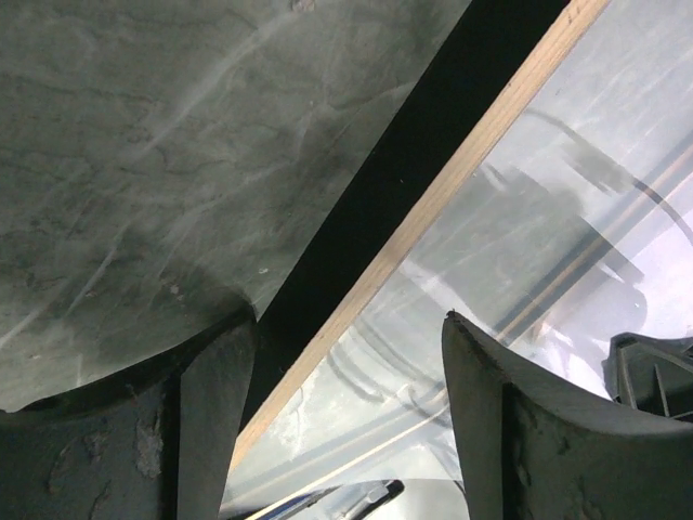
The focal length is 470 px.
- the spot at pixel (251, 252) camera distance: 5.0 inches
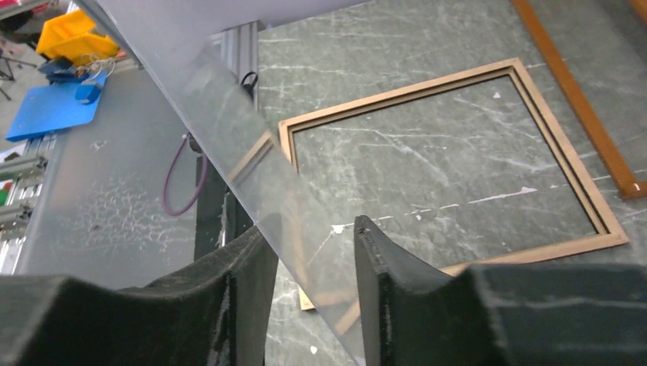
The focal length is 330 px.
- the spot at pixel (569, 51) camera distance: 22.4 inches
